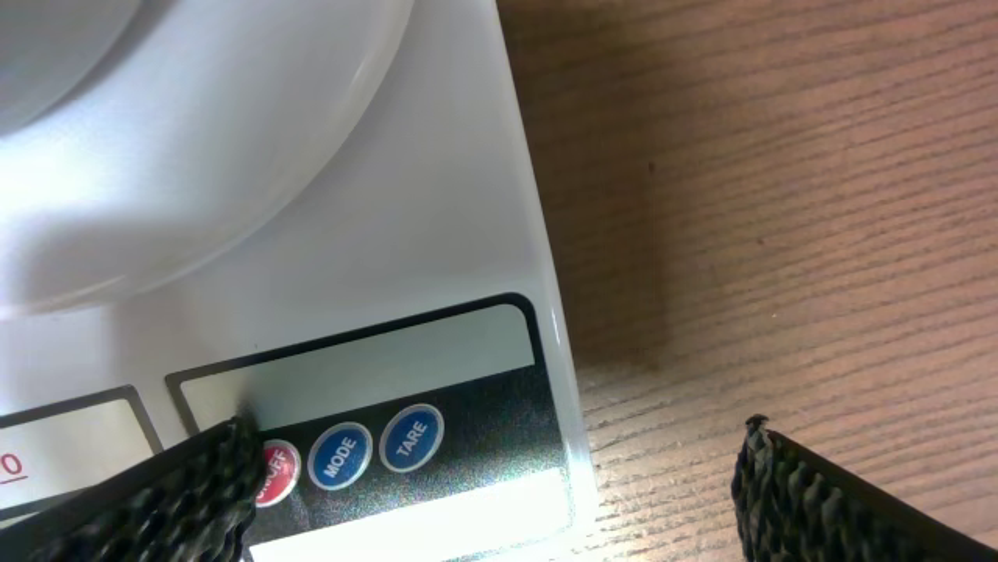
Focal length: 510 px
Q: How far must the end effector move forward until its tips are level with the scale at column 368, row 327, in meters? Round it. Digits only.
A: 0.01
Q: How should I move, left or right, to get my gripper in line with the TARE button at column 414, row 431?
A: left
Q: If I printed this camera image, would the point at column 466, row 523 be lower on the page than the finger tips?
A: yes
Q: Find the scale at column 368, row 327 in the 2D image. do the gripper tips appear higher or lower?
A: lower
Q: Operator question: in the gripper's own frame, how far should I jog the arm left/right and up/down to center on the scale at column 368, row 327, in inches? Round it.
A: left: 1 and up: 1
